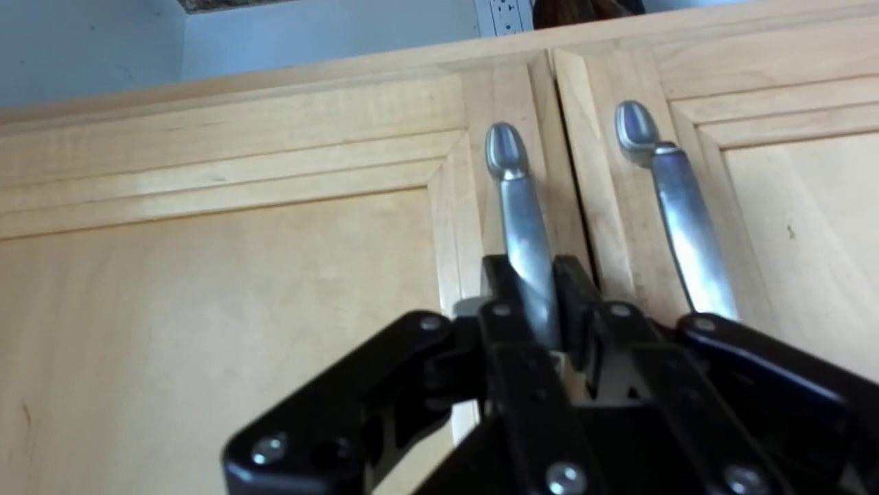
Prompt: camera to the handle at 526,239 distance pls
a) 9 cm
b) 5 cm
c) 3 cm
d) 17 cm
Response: d

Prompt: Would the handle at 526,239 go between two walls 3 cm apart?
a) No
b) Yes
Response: b

